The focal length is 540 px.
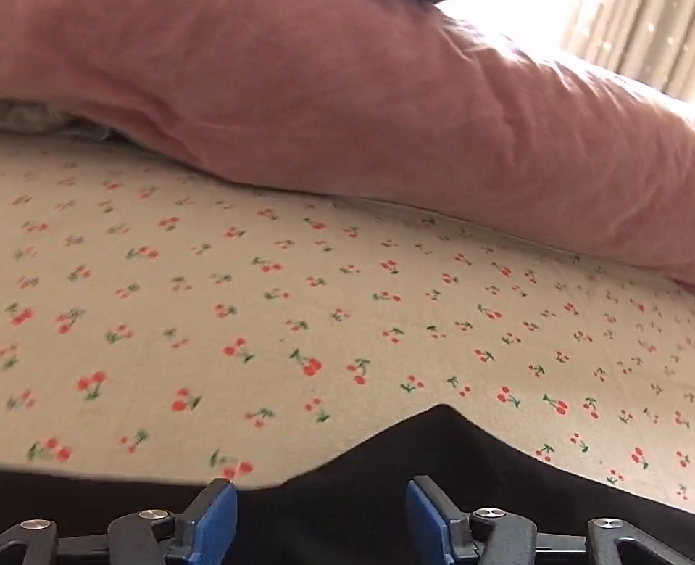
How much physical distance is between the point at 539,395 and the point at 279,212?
22.3 centimetres

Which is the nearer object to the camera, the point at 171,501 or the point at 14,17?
the point at 171,501

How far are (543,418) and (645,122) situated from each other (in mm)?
320

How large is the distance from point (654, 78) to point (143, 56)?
236.9 centimetres

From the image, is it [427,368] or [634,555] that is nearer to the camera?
[634,555]

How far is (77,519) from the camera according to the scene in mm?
160

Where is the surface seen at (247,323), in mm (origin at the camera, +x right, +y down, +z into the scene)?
(-54, 22, 288)

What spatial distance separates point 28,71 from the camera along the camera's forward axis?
0.345 meters

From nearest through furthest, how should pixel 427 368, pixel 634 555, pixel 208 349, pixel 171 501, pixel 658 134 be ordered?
pixel 634 555
pixel 171 501
pixel 208 349
pixel 427 368
pixel 658 134

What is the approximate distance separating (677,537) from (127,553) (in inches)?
10.75

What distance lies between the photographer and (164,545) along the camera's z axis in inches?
3.47

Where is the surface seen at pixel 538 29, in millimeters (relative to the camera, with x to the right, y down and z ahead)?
(804, -1091, 2023)

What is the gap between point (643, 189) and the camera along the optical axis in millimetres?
444

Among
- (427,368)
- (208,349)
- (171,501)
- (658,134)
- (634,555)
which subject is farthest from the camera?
(658,134)

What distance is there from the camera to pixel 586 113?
0.421 m

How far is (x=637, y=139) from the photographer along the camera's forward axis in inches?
17.02

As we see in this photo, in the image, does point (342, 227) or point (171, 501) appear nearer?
point (171, 501)

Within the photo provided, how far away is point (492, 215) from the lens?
43.8 centimetres

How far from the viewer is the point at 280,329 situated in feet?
0.957

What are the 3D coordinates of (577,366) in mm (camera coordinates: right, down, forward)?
(158, 53, 346)

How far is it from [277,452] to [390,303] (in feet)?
0.462

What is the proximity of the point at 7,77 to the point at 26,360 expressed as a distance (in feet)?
0.854

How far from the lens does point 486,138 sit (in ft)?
1.302
